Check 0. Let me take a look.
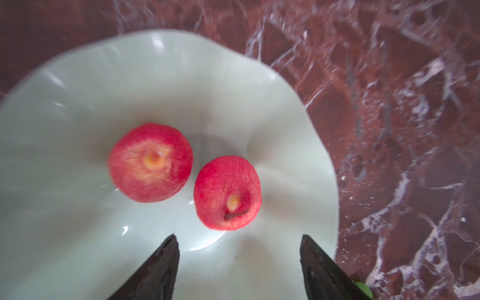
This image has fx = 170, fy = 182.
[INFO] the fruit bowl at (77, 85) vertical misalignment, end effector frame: Up 74mm.
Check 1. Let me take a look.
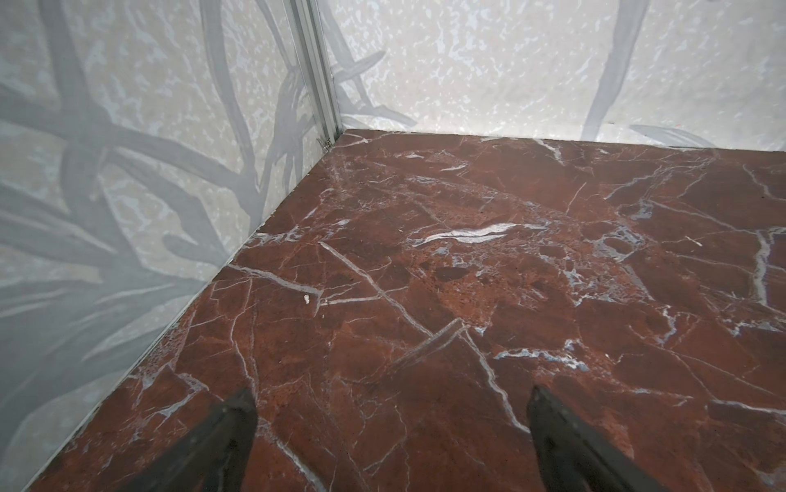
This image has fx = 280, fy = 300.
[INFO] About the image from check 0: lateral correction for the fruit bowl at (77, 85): Left.
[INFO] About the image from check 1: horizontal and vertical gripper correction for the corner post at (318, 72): Left 103mm; up 119mm.
